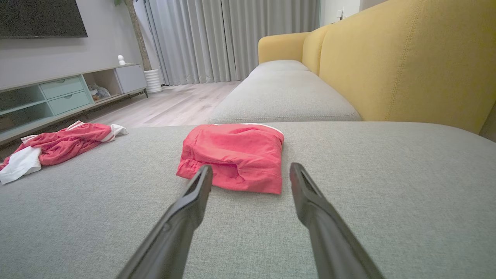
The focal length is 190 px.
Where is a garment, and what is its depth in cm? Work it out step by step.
Position in the image: (238, 147)
Opposite edges: (182, 151), (281, 160)
Apparent span = √((281 − 182)² + (160 − 151)²) = 99 px
Real span ≈ 14.0 cm
Distance from the camera = focal length × real span ÷ apparent span = 190 × 14.0 ÷ 99 = 26.9 cm
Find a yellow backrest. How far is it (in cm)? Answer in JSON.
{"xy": [409, 54], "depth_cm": 47.6}
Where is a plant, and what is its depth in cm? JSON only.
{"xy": [138, 37], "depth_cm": 294.9}
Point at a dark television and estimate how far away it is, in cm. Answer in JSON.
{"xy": [57, 18], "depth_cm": 189.2}
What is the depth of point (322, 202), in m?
0.079
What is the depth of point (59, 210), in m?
0.262
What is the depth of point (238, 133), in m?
0.304
